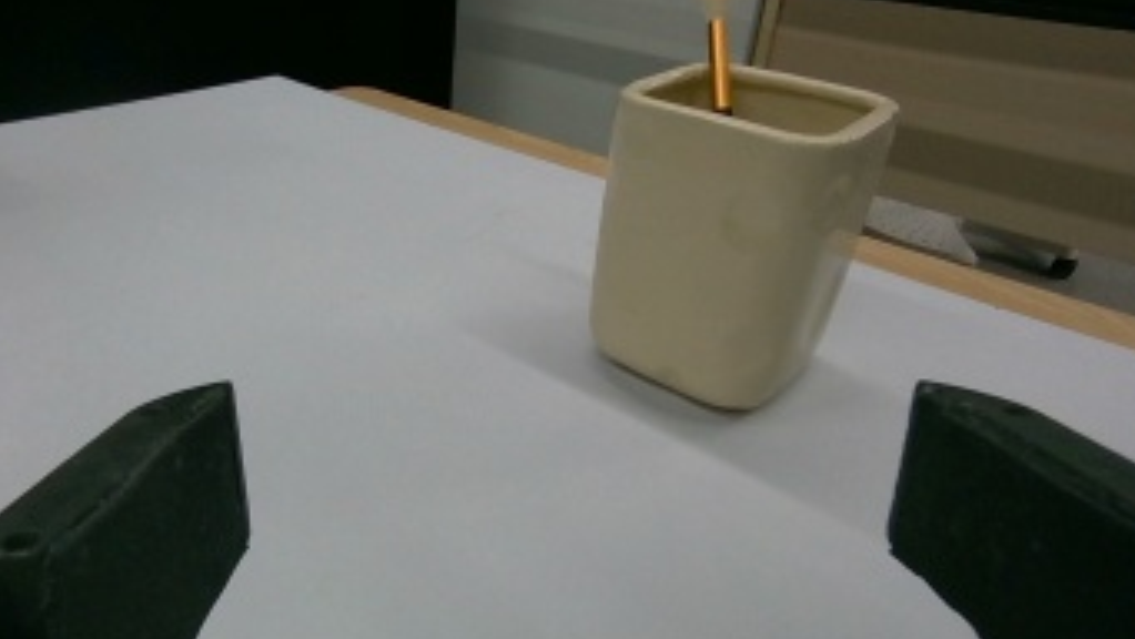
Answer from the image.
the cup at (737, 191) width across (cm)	9
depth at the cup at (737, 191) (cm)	23
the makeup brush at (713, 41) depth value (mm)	282
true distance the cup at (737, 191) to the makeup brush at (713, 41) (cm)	9
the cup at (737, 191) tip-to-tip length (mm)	130
